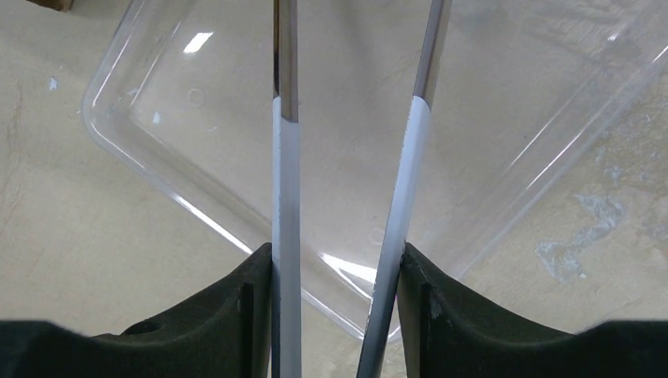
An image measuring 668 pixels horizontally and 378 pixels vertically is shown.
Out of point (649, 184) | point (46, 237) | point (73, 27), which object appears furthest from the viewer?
point (46, 237)

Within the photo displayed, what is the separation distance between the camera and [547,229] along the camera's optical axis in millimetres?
245

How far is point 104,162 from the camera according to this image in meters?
0.272

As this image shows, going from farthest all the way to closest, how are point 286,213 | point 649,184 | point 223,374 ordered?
point 649,184 → point 286,213 → point 223,374

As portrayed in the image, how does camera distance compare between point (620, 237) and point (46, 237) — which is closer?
point (620, 237)

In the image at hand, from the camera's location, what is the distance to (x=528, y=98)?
0.751 feet

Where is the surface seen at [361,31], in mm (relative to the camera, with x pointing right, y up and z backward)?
(16, 89, -232)

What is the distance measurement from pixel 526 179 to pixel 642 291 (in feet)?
0.347

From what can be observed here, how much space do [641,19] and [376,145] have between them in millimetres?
155

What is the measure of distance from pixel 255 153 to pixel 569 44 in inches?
7.47

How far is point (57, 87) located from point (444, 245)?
0.877 feet

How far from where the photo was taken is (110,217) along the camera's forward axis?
0.922 feet

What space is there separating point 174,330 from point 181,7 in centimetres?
22.5

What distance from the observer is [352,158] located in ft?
0.820

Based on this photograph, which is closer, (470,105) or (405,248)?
(405,248)

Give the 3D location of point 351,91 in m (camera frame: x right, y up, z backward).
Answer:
(0.010, 0.057, -0.241)

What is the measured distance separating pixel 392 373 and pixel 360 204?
0.417 ft

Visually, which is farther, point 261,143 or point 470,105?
point 261,143

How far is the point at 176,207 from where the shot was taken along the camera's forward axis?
0.273 m

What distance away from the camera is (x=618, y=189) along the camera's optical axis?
0.767 feet

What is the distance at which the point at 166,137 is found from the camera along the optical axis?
262mm

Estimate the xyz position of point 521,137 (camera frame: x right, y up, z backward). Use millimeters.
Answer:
(109, 30, -234)

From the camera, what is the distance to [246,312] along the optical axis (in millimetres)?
92
